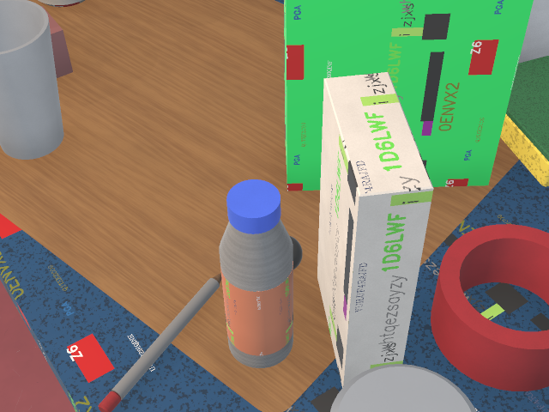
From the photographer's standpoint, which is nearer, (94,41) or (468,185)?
(468,185)

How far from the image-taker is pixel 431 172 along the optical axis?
25.16 inches

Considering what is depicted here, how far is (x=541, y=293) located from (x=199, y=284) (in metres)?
0.241

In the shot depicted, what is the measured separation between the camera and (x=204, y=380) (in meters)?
0.533

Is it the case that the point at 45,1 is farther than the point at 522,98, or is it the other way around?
the point at 45,1

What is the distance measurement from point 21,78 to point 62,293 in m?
0.167

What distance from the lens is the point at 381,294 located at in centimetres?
45.7

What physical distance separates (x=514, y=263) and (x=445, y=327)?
7.9cm

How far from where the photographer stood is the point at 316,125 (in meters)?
0.601

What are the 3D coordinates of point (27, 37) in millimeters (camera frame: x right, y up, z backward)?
(-200, 136, -661)

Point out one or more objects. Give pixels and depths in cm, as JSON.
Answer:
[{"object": "bottle", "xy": [257, 275], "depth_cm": 46.9}, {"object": "box", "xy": [369, 221], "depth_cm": 41.1}]

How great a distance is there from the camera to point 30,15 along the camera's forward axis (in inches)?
25.42

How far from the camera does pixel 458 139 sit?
614mm

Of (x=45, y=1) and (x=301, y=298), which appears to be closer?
(x=301, y=298)

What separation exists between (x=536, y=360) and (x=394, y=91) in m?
0.189

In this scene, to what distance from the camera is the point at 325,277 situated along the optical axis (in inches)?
21.53

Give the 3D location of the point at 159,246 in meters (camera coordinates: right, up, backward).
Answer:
(-0.086, -0.031, -0.613)

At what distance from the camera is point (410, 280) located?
0.451m
